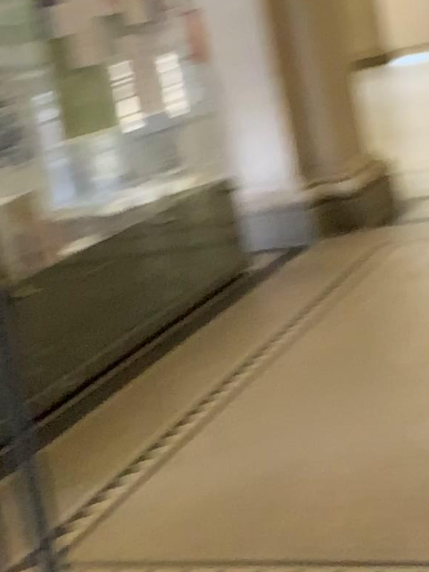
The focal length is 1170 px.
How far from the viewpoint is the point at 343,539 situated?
2397 mm

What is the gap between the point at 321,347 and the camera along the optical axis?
3.75 m

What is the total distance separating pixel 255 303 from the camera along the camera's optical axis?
14.8ft

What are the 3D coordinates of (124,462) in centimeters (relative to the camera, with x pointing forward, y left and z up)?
(309, 23, -44)

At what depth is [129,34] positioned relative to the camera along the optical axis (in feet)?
14.8

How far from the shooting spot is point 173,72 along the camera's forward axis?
486cm

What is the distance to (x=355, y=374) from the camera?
3413mm

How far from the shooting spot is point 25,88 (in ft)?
12.4

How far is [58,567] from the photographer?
7.49ft

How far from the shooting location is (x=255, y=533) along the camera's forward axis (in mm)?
2509
